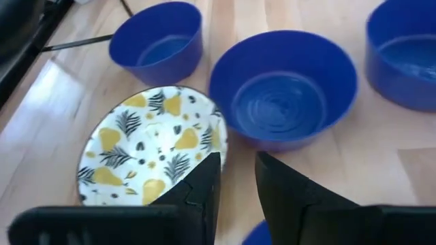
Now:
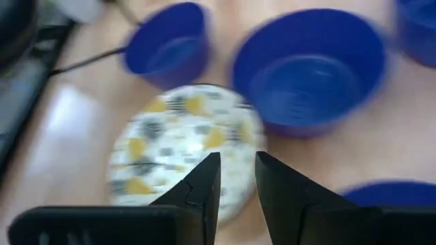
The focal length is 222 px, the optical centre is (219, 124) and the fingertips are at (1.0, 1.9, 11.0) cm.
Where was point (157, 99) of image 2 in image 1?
[139, 95]
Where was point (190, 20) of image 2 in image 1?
[186, 19]
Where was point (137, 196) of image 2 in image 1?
[108, 186]
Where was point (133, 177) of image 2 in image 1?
[105, 168]
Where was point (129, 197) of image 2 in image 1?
[99, 187]
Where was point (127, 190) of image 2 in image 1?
[97, 180]
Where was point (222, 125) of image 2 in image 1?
[196, 128]
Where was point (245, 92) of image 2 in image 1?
[221, 101]
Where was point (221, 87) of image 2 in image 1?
[199, 92]
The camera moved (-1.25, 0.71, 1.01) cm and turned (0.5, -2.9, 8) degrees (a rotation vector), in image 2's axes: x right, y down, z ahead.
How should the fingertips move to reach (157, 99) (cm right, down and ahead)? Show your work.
Match in image 1: (139, 95)
Lens distortion: small
Without the rotation = (139, 95) rotated by (-0.5, 2.9, -8) degrees = (148, 108)
Parallax in x = 148 − 157 = -9 px, too small to triangulate
Depth by eye ≈ 20.1 cm
Right of the camera = (x − centre x) × depth / focal length = (157 − 219) × 20.1 / 222 = -5.6 cm
Down from the camera = (y − centre y) × depth / focal length = (99 − 124) × 20.1 / 222 = -2.3 cm
Offset = (right, down, depth) − fingertips = (-5.6, -2.3, 20.1) − (1.0, 1.9, 11.0) = (-6.6, -4.2, 9.1) cm
Is that point where the fingertips would close? no
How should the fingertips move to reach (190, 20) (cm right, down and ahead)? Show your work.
Match in image 1: (186, 19)
Lens distortion: small
Without the rotation = (186, 19) rotated by (-0.5, 2.9, -8) degrees = (184, 27)
Parallax in y = 27 − 20 = 7 px, too small to triangulate
Depth by eye ≈ 30.2 cm
Right of the camera ≈ -4.0 cm
Down from the camera ≈ -14.4 cm
Offset = (right, down, depth) − fingertips = (-4.0, -14.4, 30.2) − (1.0, 1.9, 11.0) = (-5.0, -16.3, 19.2) cm
Is that point where the fingertips would close? no
